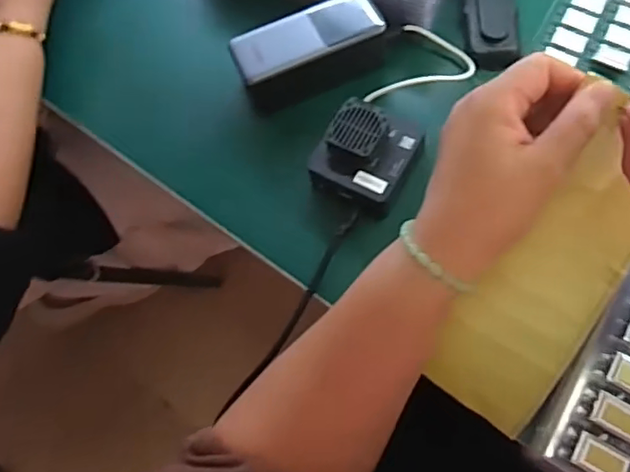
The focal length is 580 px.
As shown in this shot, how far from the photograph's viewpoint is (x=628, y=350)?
1.101ft

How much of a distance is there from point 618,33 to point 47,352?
1.076 meters

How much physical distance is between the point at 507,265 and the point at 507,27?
0.809ft

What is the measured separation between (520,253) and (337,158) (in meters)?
0.169

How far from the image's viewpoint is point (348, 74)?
525 millimetres

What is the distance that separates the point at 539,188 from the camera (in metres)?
0.279

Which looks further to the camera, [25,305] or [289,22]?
[25,305]

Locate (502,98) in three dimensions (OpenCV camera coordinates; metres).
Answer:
(0.097, -0.071, 0.279)

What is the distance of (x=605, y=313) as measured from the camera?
0.354 meters

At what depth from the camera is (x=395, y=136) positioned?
0.459 meters

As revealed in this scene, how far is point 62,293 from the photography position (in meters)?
1.136

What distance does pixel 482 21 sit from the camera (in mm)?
491

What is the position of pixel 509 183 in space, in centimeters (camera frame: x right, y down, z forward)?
(9.9, -2.7, 28.0)

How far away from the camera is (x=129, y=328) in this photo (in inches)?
48.50

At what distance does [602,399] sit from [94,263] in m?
0.724

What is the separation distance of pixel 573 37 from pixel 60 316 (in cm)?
100.5

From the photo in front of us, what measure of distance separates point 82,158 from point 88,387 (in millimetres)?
587

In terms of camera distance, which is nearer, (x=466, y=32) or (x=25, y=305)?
(x=466, y=32)

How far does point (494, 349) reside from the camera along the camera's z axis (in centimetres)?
38.6

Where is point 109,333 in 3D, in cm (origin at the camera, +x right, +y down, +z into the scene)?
(-38.4, 18.2, 121.3)
